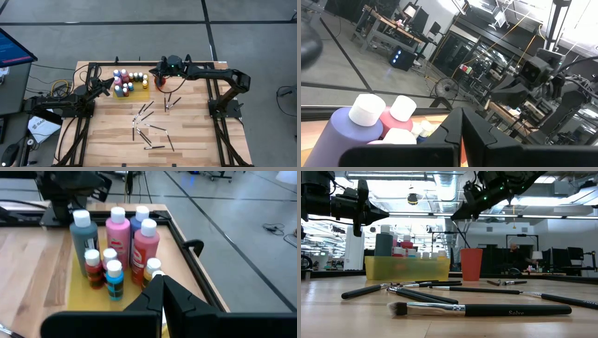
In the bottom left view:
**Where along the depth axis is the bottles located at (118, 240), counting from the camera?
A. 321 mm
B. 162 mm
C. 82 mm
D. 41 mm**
A. 321 mm

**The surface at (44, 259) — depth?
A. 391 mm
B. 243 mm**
A. 391 mm

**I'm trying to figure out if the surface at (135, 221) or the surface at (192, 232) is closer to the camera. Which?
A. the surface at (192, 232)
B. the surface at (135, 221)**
B. the surface at (135, 221)

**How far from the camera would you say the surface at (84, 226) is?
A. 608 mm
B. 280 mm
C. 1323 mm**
B. 280 mm

